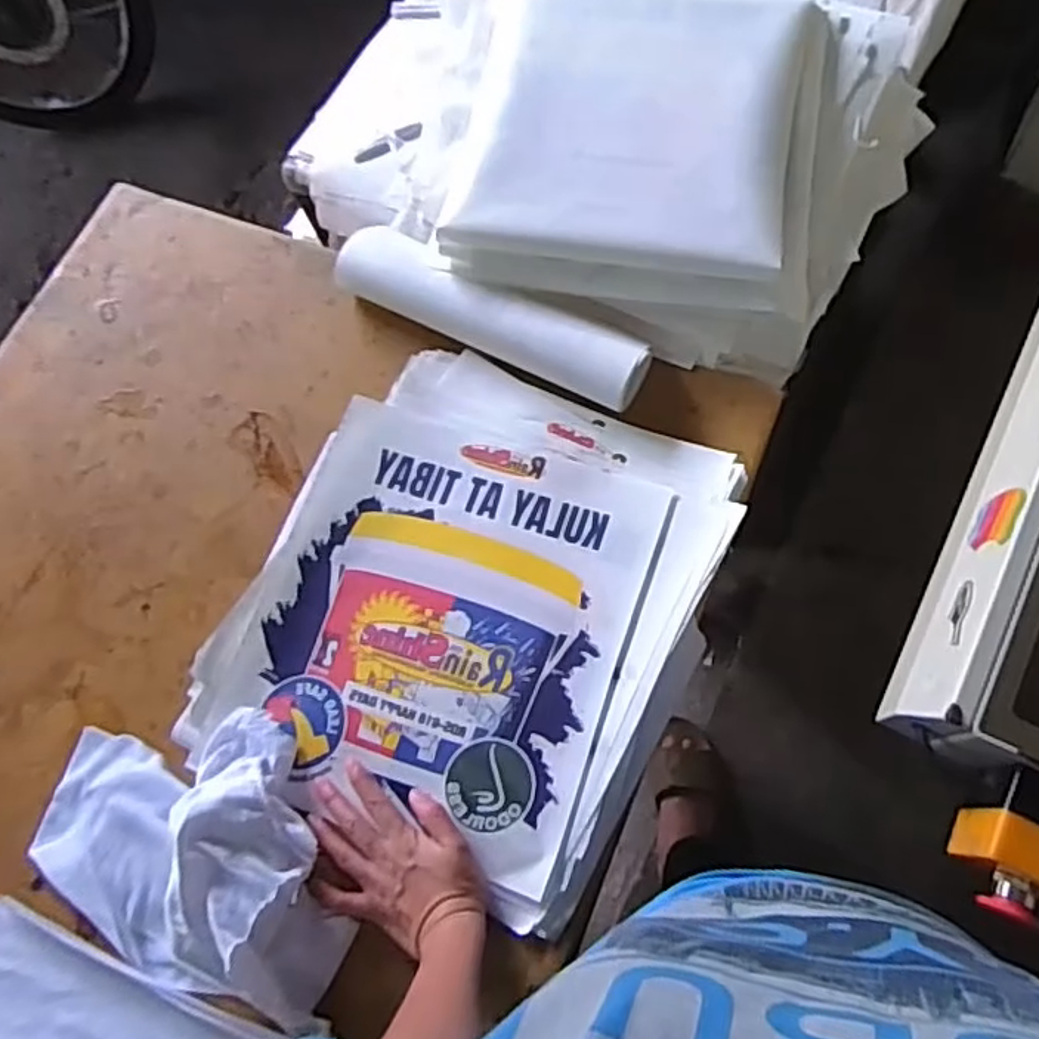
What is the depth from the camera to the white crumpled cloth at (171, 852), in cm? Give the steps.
Edges: (259, 708), (259, 1015)
True size across the view ≈ 23.6 cm
Size in the image = 1015 - 708 = 307 px
Focal length ≈ 850 px
Depth = focal length * true size / size in the image = 850 * 23.6 / 307 = 65.3 cm
